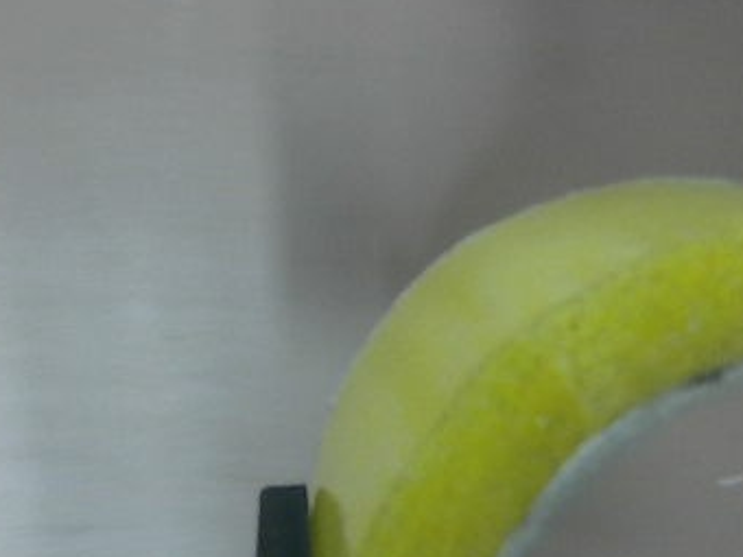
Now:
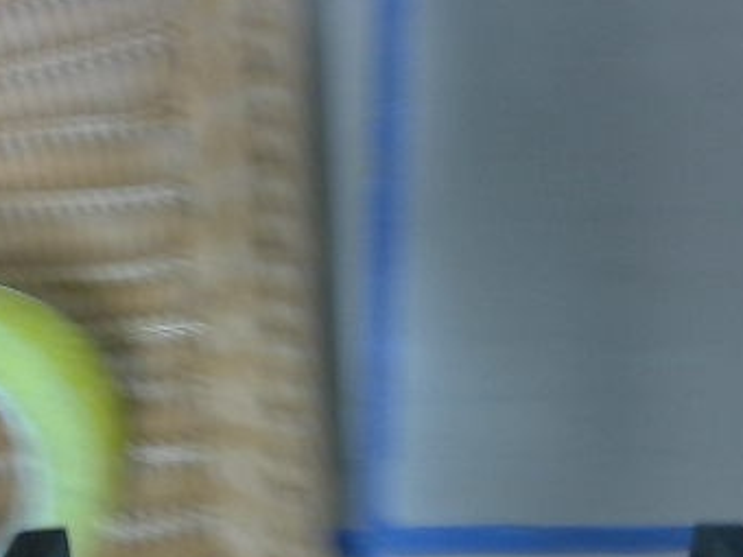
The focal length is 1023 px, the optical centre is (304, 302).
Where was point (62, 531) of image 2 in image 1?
on the gripper
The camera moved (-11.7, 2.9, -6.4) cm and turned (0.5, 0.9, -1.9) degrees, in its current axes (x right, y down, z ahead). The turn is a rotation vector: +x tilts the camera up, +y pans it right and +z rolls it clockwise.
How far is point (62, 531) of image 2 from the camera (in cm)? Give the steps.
Match in image 1: it moves with the camera, so can't triangulate
Estimated depth ~ 14.2 cm
